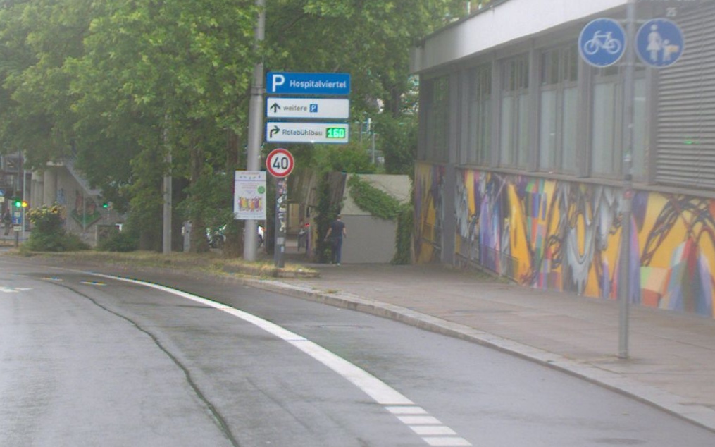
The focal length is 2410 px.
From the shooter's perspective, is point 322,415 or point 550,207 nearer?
point 322,415

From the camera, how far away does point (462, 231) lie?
63677 mm

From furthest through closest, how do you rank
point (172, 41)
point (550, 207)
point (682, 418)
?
point (172, 41), point (550, 207), point (682, 418)

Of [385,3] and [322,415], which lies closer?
[322,415]

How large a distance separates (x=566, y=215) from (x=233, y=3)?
1542cm

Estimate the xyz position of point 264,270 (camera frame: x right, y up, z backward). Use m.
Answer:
(-2.08, -1.04, -54.02)

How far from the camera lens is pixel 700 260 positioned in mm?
30941

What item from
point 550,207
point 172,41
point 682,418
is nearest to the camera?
point 682,418

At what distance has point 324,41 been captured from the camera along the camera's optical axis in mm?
60375

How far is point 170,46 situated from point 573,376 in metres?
36.1

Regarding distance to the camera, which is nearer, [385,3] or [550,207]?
[550,207]

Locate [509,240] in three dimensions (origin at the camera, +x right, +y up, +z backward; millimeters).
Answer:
(3308, -359, -52683)

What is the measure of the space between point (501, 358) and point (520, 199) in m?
28.1

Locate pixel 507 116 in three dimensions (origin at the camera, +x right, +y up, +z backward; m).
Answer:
(3.49, 2.47, -56.40)

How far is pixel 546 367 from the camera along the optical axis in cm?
2146

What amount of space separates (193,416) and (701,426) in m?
3.45

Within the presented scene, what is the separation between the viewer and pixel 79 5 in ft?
228

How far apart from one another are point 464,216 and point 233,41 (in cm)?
954

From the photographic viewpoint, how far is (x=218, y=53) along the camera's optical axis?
55.8 metres

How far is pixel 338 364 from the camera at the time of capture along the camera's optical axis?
21931mm

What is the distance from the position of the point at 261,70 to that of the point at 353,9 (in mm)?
2607

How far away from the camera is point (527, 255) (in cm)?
4937

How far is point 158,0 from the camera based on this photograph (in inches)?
2225
